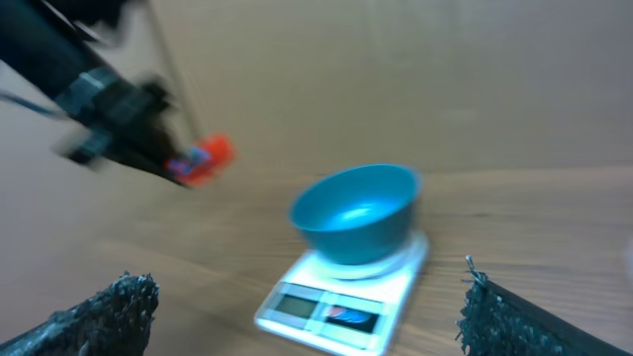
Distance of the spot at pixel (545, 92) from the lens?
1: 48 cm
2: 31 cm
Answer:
1
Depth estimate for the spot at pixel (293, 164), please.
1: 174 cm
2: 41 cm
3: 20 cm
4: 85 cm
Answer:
4
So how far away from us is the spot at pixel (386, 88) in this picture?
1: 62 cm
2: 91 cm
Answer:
1
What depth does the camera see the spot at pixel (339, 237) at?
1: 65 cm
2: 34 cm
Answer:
2
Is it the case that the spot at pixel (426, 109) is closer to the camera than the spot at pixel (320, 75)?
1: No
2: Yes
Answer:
2
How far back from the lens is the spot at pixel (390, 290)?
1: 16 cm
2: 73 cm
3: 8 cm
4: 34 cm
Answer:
4
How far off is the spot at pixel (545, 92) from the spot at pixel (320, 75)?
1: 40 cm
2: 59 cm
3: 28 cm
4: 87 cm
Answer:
1
